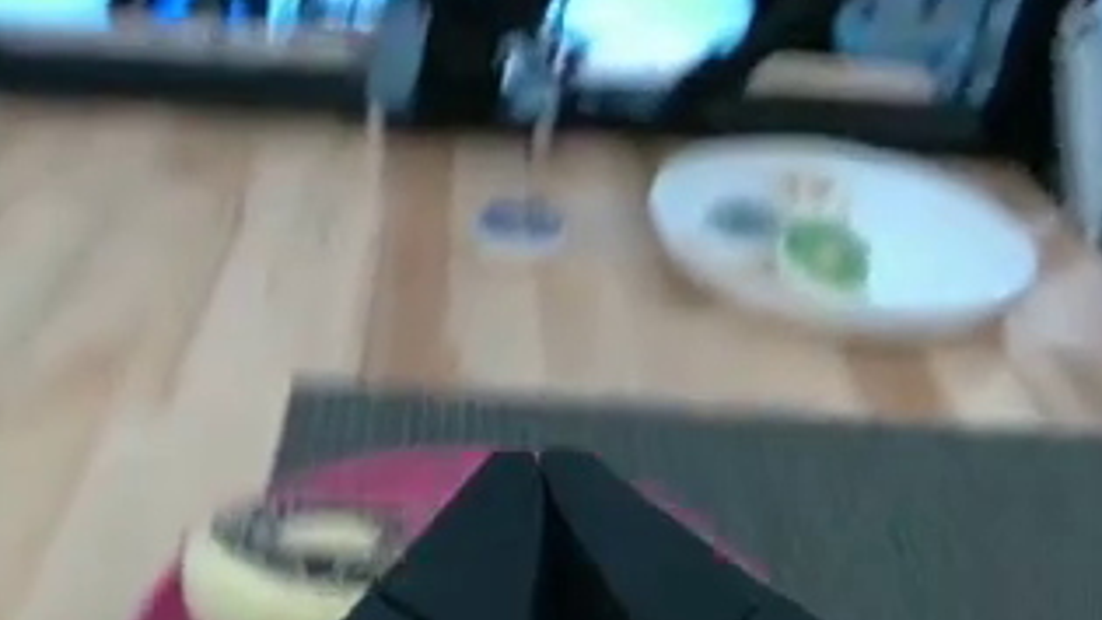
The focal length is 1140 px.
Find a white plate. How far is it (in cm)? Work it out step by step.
Position in the image: (949, 243)
Endpoints: (651, 189), (1031, 285)
Size in the image = sqrt((1031 - 651)**2 + (285 - 189)**2) = 392 px
Physical size ~ 19.4 cm
Distance from the camera = focal length * physical size / size in the image = 1140 * 19.4 / 392 = 56.4 cm
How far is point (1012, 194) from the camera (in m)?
0.703
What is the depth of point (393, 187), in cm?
65.7
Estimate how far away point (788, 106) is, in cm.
77.5
